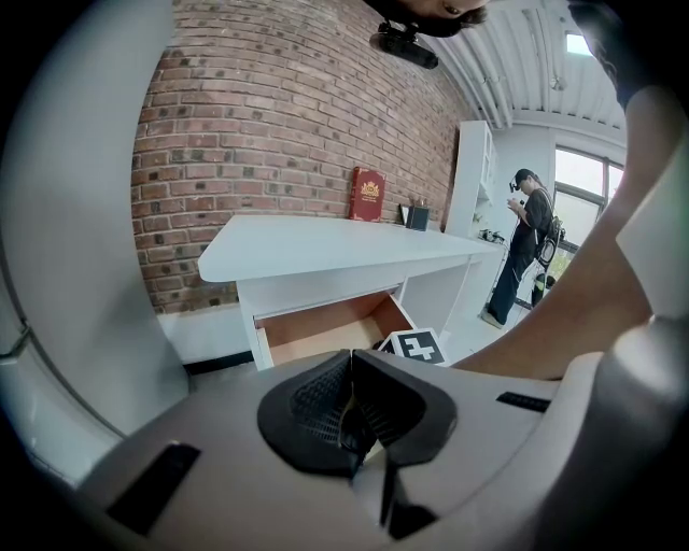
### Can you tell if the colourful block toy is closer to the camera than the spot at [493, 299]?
colourful block toy not visible

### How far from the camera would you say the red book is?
81.2 centimetres

